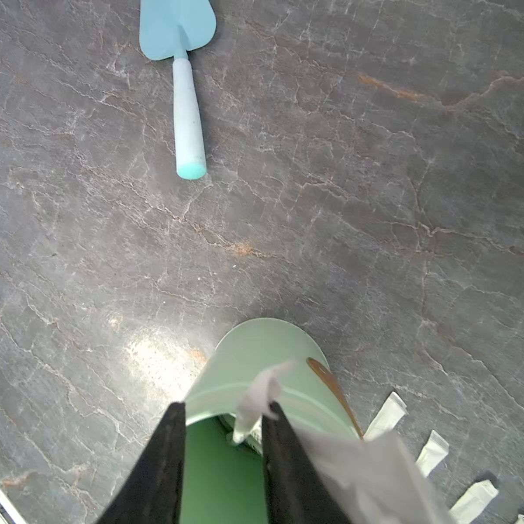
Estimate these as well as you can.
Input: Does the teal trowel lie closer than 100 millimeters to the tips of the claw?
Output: No
